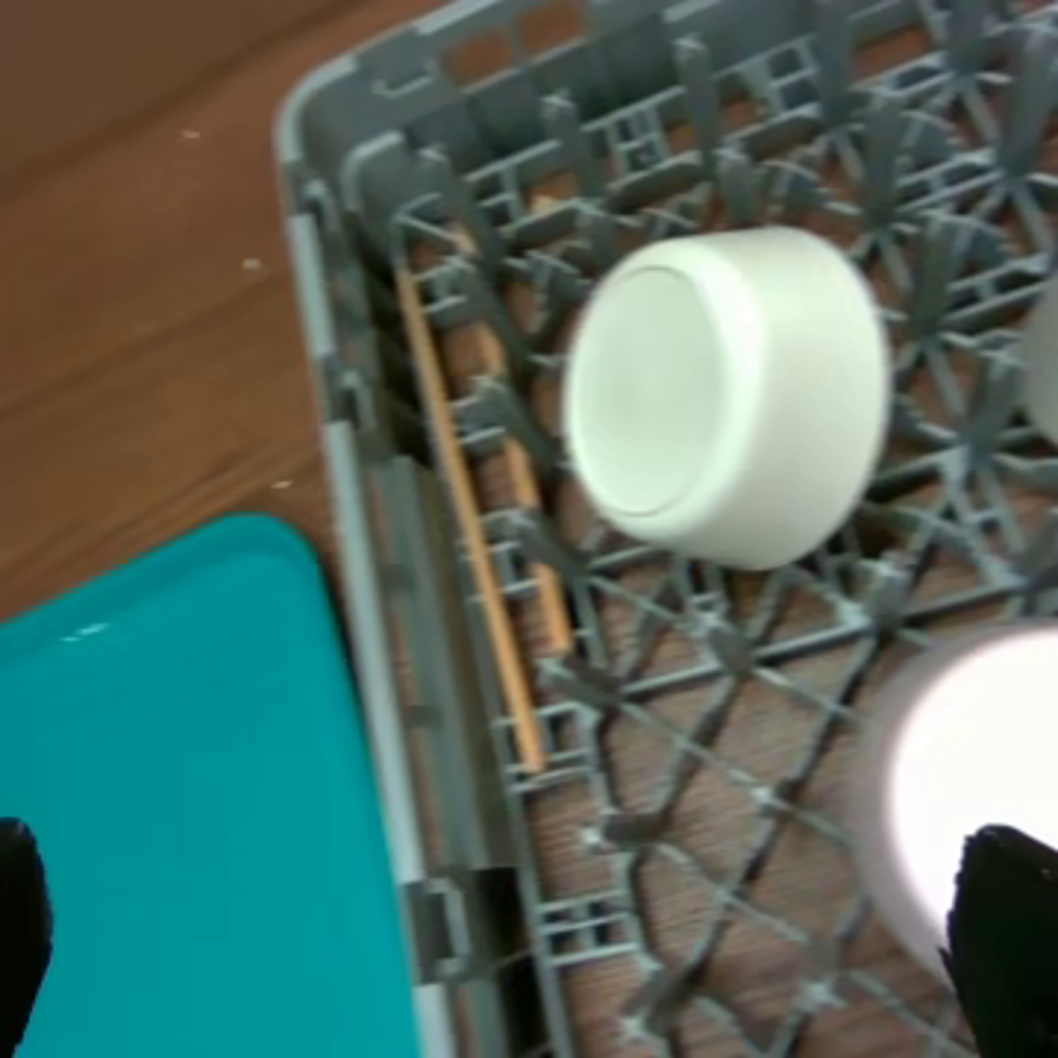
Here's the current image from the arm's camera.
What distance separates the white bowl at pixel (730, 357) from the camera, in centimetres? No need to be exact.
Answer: Around 28 centimetres.
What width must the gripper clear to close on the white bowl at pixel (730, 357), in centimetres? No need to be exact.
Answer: Something like 11 centimetres.
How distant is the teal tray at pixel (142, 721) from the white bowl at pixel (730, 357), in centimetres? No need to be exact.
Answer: It's about 33 centimetres.
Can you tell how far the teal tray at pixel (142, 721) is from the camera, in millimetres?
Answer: 455 millimetres from the camera.
